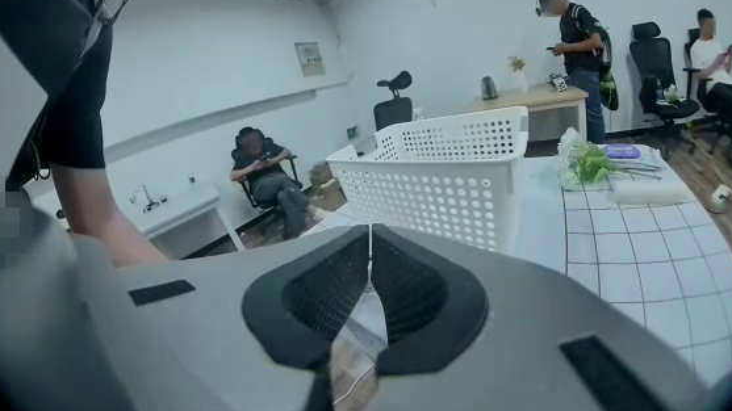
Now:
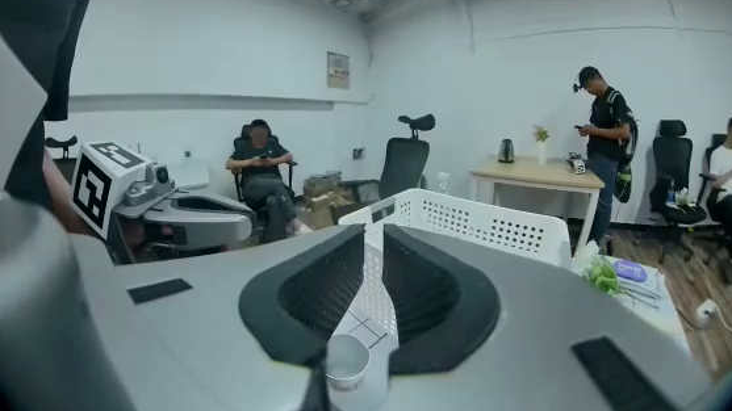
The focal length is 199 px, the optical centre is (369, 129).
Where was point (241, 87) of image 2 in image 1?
[222, 101]
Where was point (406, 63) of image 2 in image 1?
[373, 33]
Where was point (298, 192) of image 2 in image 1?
[307, 183]
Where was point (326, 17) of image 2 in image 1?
[283, 11]
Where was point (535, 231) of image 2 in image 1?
[502, 124]
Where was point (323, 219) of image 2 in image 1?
[336, 201]
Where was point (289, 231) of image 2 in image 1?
[307, 220]
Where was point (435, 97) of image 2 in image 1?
[408, 56]
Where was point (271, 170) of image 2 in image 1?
[273, 168]
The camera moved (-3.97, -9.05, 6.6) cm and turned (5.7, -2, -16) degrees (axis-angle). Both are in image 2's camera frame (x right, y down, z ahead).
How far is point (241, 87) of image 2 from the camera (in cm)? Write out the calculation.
In image 1: (222, 101)
Lens distortion: too large to triangulate
Depth ≈ 206.2 cm
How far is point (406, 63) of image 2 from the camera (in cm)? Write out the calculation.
In image 1: (373, 33)
Lens distortion: small
Without the rotation = (373, 33) rotated by (-5.7, 2, 16) degrees = (402, 61)
Disparity in x = 402 - 406 = -4 px, too small to triangulate
Depth ≈ 292.3 cm
